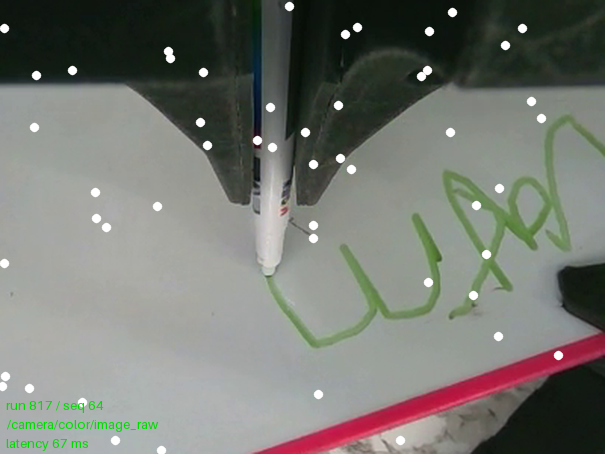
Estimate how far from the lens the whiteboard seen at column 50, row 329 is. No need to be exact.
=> 193 millimeters
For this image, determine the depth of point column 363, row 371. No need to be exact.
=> 175 millimeters
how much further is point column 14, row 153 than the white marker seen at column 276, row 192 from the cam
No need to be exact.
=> 87 millimeters
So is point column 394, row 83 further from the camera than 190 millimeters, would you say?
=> no
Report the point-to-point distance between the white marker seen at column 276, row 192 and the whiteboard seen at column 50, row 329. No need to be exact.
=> 104 millimeters
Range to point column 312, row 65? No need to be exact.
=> 97 millimeters
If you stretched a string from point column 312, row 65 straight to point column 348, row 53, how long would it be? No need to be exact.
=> 30 millimeters
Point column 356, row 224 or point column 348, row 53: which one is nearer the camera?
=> point column 348, row 53
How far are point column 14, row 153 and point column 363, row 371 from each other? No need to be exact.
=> 159 millimeters
